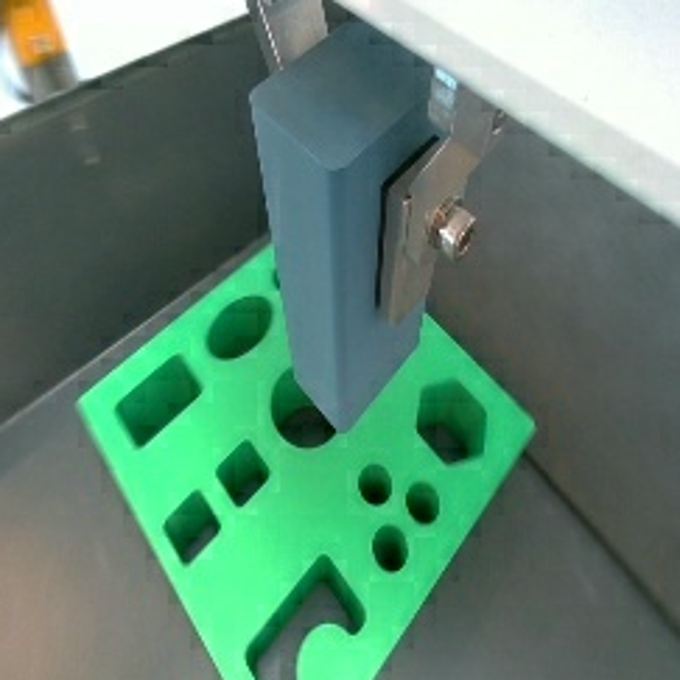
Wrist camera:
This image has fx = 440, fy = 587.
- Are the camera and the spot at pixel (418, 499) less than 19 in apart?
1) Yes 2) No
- 1) Yes
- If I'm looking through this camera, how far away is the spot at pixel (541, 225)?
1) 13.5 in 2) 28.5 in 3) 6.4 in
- 1) 13.5 in
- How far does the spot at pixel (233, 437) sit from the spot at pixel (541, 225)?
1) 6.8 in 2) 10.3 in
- 2) 10.3 in
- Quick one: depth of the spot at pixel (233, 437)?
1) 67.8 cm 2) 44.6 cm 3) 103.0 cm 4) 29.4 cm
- 4) 29.4 cm
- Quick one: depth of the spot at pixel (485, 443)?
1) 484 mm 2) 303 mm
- 2) 303 mm
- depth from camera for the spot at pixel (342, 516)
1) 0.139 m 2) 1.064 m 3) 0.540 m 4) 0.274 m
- 4) 0.274 m
